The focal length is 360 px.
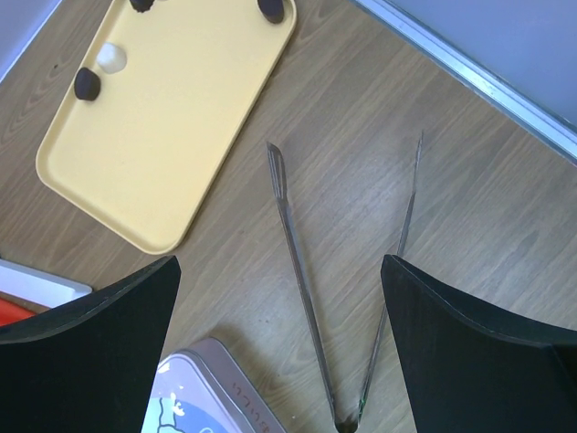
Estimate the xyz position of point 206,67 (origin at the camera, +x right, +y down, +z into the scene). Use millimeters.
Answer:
(-89, -163, 391)

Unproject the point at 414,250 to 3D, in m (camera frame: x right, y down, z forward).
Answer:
(0.113, 0.031, 0.322)

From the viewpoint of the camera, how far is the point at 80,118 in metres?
0.429

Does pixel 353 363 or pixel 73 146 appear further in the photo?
pixel 73 146

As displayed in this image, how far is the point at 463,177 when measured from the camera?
1.036 feet

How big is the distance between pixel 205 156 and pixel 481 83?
27.6 cm

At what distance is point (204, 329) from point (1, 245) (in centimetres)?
29.4

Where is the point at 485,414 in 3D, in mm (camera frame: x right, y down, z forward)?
(39, 40, 70)

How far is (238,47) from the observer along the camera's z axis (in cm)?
38.3

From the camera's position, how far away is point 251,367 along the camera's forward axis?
1.154ft

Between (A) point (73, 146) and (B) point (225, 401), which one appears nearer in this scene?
(B) point (225, 401)

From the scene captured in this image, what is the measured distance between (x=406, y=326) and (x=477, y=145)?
10.09 inches

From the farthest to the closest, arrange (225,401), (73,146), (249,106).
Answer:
1. (73,146)
2. (249,106)
3. (225,401)

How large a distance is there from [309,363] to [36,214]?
369 millimetres

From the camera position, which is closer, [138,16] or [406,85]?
[406,85]

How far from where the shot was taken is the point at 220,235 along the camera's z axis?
0.372 metres

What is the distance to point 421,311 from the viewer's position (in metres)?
0.103

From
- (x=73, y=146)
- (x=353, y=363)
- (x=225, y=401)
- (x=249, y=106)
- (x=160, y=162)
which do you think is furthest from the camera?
(x=73, y=146)

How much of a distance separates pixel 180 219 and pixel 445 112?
28.2 centimetres

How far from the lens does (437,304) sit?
9.2cm

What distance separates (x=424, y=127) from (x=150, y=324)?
0.294m

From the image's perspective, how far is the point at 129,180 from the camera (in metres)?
0.404

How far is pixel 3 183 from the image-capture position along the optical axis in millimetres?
454
